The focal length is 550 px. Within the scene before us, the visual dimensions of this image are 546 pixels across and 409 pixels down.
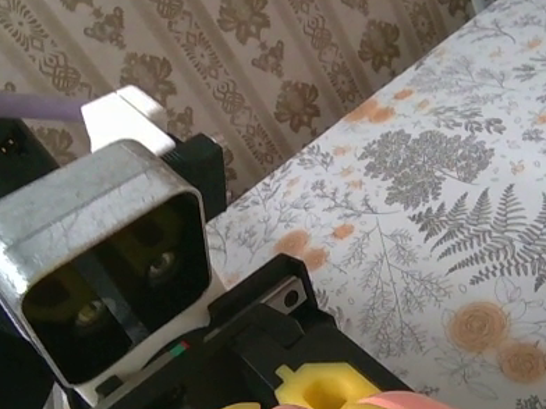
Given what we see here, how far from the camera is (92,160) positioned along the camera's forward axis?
115 millimetres

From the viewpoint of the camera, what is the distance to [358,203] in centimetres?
52.7

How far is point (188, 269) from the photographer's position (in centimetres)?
13.0

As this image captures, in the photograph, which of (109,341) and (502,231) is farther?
(502,231)

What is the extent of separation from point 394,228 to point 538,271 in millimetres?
135

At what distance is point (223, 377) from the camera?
0.508ft

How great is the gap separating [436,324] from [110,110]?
300 mm

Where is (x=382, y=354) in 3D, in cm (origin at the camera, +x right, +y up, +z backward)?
(7.8, -10.7, -38.1)

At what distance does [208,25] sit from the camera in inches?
25.58

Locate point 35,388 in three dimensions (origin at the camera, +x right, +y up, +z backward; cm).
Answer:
(-10.3, -8.0, -23.7)

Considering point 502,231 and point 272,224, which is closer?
point 502,231

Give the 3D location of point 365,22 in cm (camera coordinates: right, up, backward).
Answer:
(12.3, 24.0, -72.4)

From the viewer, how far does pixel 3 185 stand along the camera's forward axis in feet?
0.59

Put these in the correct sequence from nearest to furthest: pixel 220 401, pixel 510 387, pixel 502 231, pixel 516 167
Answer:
pixel 220 401, pixel 510 387, pixel 502 231, pixel 516 167

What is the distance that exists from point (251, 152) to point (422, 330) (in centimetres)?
40.5

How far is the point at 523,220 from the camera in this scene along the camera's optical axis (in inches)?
15.93

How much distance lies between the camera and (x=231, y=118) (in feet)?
2.30

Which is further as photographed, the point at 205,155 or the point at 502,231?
the point at 502,231

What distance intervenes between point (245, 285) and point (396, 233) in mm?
314

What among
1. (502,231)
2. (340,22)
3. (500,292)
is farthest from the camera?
(340,22)

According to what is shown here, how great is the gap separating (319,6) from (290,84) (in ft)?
0.34

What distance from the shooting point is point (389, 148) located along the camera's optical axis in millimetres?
573

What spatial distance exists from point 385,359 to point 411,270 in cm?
8.2
